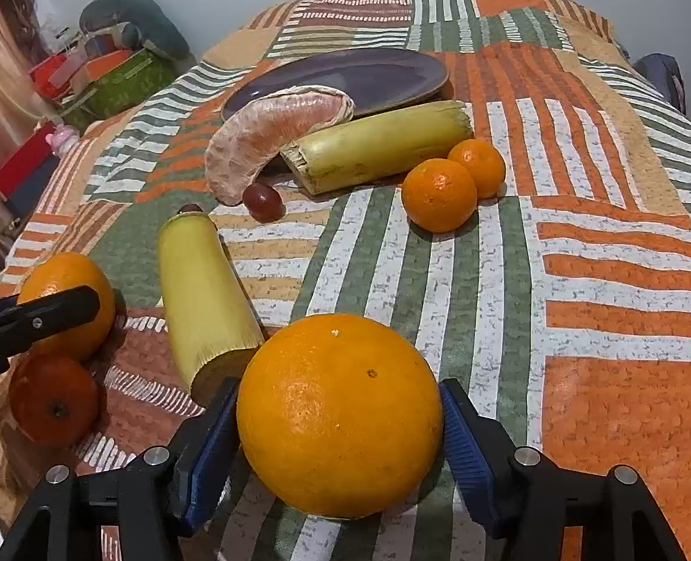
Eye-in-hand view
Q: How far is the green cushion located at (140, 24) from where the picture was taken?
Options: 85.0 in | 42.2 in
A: 42.2 in
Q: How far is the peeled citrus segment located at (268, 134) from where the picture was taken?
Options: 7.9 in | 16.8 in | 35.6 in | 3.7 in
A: 7.9 in
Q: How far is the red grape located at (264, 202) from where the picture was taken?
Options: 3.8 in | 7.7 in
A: 7.7 in
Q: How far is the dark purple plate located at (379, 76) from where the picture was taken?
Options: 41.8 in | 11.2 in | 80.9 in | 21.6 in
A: 11.2 in
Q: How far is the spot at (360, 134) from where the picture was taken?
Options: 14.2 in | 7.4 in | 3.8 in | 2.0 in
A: 7.4 in
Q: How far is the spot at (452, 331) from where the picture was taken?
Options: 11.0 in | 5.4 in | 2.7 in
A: 5.4 in
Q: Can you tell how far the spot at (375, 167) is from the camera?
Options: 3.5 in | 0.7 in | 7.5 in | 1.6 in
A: 7.5 in
